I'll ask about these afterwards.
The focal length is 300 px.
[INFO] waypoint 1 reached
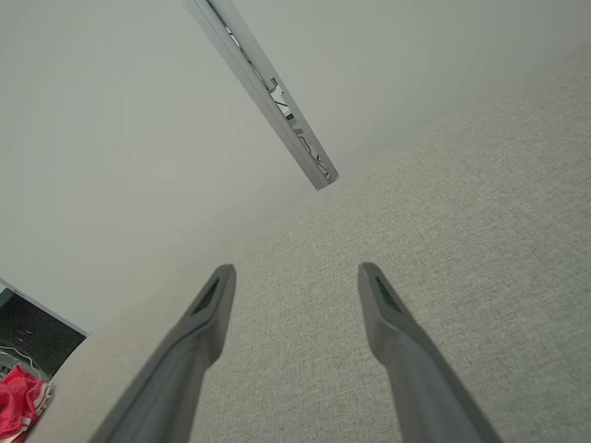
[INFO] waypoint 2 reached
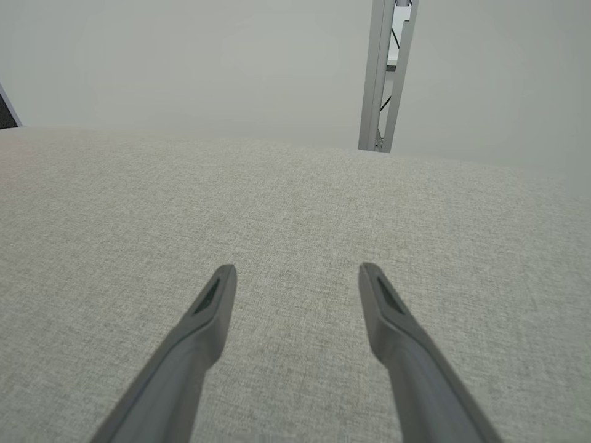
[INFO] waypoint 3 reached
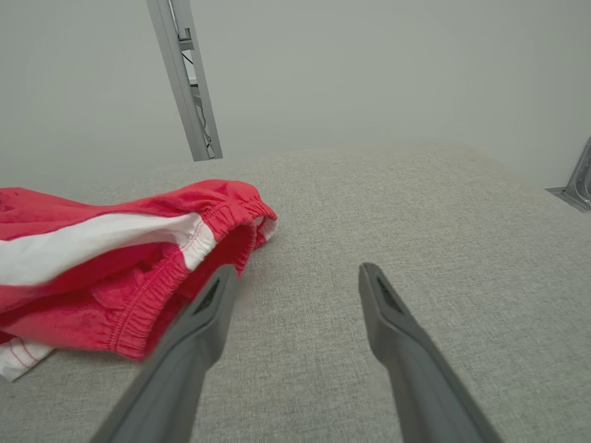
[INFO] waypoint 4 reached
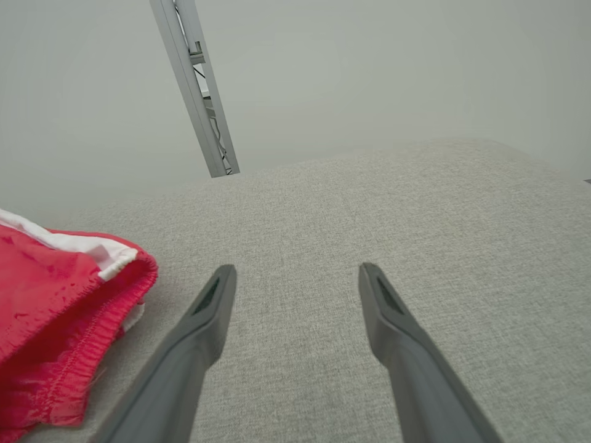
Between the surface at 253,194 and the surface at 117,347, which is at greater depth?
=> surface at 253,194
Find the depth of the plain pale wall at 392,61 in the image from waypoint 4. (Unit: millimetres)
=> 617
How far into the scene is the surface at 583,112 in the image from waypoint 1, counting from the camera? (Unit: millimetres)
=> 252
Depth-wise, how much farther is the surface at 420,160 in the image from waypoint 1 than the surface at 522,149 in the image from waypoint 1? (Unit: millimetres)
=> 85
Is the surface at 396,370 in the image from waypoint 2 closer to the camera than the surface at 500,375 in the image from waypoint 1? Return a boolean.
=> true
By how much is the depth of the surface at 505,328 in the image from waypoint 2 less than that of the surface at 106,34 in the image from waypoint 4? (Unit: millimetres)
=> 394
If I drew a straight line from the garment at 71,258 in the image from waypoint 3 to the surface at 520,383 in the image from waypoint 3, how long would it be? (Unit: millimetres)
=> 233
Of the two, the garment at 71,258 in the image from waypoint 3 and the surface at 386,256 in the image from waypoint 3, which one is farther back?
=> surface at 386,256 in the image from waypoint 3
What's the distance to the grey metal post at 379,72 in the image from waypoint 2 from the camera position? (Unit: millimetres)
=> 565
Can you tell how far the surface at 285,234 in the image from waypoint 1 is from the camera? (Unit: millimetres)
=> 390
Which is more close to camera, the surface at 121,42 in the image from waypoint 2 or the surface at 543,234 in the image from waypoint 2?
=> surface at 543,234 in the image from waypoint 2
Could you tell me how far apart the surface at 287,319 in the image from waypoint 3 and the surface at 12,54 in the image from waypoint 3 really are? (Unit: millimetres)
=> 730
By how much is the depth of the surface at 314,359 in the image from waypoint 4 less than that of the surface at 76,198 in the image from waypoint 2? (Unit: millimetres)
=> 92
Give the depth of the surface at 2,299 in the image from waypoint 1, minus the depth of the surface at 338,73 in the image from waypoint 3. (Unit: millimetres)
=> 678
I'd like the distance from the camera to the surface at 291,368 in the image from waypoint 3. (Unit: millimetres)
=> 155
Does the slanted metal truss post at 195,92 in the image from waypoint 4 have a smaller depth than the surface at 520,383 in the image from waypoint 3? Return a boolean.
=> false
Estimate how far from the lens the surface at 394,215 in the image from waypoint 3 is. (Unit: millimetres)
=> 268
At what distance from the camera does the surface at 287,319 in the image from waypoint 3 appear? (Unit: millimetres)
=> 179
